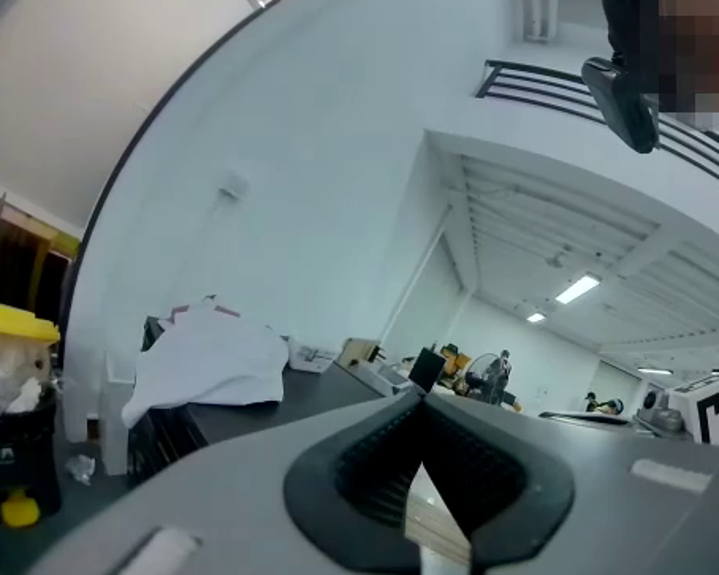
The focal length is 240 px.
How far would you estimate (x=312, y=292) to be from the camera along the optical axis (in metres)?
1.449

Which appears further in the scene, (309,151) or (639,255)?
(639,255)

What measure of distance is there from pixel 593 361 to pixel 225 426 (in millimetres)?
6704

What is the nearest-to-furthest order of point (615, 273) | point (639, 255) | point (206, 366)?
point (206, 366)
point (639, 255)
point (615, 273)

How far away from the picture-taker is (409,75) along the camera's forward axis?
1.142 meters

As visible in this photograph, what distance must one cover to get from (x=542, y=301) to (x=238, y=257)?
17.015 ft

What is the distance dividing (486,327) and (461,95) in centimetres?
503.1

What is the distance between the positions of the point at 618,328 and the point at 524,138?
4.412 meters

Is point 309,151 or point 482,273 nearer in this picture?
point 309,151

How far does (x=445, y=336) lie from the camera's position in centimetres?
557.8

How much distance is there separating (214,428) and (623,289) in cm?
385.5

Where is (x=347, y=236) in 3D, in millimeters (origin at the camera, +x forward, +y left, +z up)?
(1468, 77, 309)

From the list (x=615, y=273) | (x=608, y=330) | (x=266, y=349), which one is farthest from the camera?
(x=608, y=330)

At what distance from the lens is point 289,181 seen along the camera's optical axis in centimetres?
101.7

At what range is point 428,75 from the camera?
1240 millimetres

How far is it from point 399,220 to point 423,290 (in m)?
1.757

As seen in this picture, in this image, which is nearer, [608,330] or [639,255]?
[639,255]

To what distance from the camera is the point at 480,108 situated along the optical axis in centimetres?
133.5

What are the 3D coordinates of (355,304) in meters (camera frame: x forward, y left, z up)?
(1.870, 0.033, -0.135)

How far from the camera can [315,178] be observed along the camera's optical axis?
3.643ft

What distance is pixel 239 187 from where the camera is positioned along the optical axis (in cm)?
87.6

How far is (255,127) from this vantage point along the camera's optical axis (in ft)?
2.617

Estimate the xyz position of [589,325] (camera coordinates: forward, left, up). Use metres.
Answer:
(3.462, -4.648, -0.846)
